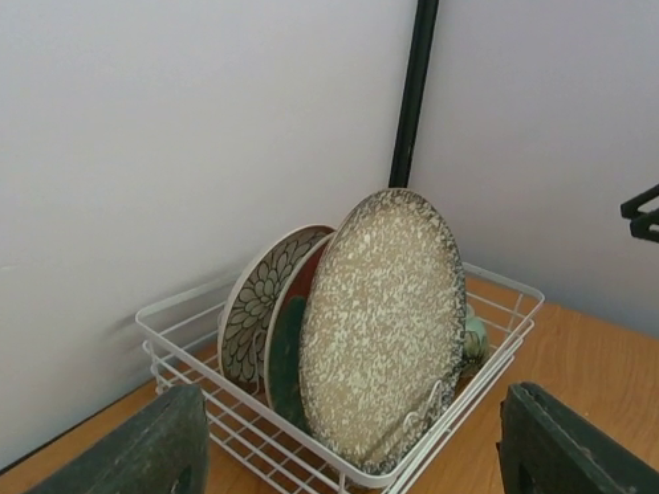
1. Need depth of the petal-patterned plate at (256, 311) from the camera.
~52.0 cm
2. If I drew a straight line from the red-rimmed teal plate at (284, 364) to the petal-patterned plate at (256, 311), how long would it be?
~9.1 cm
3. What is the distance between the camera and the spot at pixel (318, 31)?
~68.7 cm
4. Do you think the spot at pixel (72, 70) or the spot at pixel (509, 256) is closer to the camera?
The spot at pixel (72, 70)
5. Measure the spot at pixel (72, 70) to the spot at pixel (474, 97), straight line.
~70.4 cm
